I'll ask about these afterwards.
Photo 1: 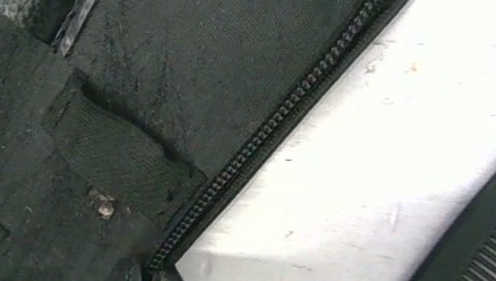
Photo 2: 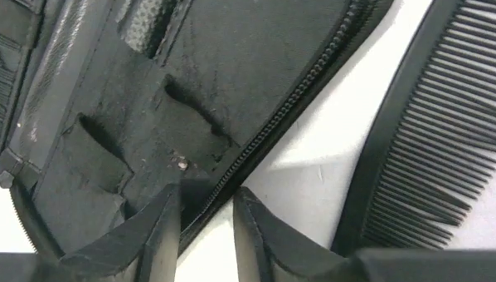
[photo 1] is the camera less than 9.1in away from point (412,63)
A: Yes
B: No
A: Yes
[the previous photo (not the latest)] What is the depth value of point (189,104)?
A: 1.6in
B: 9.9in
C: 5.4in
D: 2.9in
C: 5.4in
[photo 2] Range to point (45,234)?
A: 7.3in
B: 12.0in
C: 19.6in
A: 7.3in
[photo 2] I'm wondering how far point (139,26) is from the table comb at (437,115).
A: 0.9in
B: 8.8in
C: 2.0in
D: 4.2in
D: 4.2in
